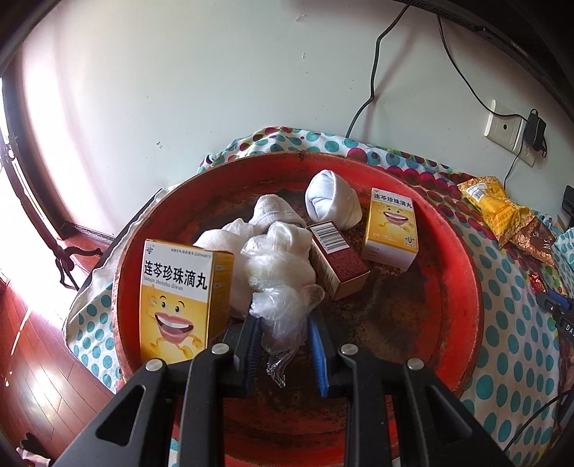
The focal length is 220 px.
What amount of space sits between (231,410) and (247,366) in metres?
0.084

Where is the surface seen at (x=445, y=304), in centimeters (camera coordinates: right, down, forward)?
(15.5, 5.4, 16.4)

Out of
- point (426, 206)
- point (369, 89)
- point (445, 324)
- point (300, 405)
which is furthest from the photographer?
point (369, 89)

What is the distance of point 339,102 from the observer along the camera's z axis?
317 millimetres

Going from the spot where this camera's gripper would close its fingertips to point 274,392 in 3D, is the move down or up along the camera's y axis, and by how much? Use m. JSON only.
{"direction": "down", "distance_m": 0.063}

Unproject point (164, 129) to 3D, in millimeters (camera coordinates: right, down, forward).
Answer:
(-297, -297, 433)

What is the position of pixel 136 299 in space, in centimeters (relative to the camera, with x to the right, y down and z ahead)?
(-12.3, 4.3, 15.1)

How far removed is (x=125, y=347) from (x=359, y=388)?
13.9 centimetres

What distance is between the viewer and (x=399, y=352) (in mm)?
141

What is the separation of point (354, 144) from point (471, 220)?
232 mm

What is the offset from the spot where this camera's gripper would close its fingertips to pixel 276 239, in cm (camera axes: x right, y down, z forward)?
(-0.4, -4.0, 0.6)

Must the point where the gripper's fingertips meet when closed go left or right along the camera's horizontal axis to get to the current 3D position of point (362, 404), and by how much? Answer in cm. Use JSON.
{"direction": "right", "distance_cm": 2.2}

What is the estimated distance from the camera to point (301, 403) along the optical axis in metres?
0.121

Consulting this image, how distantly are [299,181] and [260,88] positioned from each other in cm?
22.0

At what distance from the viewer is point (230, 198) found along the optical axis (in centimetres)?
27.0

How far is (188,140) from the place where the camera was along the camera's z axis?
1.467 feet

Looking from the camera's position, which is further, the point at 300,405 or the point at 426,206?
the point at 426,206

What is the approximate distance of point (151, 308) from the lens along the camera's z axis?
11.1 cm

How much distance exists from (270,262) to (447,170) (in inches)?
16.19

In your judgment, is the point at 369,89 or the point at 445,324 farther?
the point at 369,89

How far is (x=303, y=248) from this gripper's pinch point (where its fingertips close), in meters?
0.039

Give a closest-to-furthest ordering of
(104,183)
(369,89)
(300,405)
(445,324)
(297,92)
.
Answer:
1. (300,405)
2. (445,324)
3. (369,89)
4. (297,92)
5. (104,183)

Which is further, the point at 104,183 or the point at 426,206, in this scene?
the point at 104,183

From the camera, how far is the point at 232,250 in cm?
14.9

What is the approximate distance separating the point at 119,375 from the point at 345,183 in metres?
0.424

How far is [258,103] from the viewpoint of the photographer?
0.355 m

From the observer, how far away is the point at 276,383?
0.430 ft
